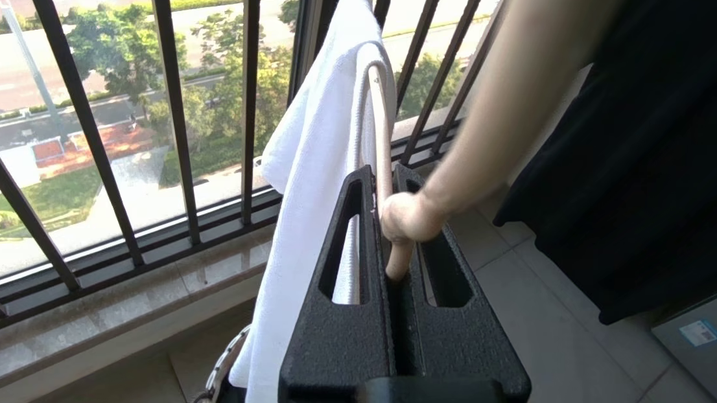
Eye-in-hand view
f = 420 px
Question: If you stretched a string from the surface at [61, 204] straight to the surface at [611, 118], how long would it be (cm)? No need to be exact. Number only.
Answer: 86

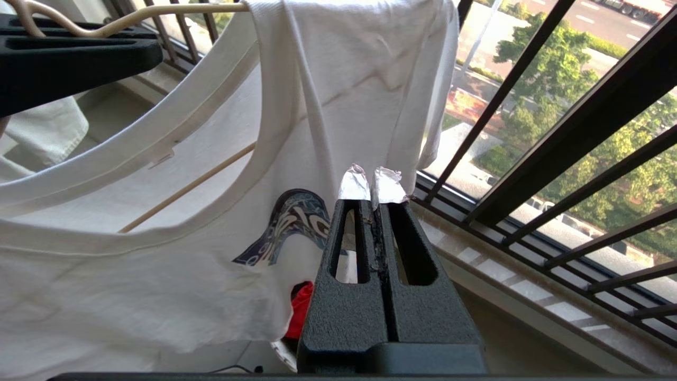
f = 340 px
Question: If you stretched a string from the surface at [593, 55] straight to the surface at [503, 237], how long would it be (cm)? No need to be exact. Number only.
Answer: 50

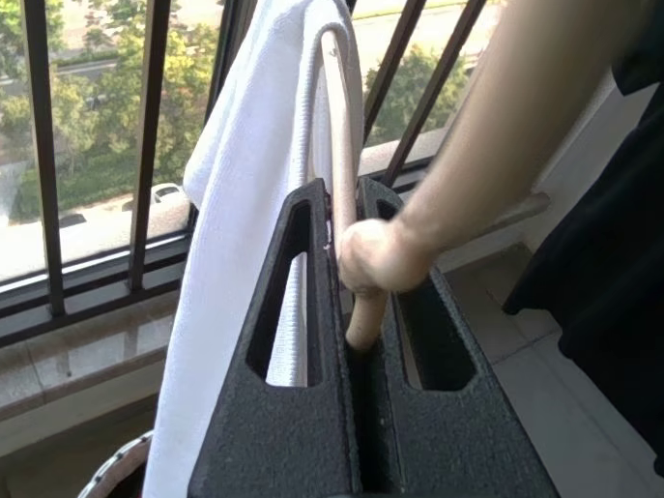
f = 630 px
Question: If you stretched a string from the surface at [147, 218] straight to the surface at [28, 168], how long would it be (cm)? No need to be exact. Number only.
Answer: 17

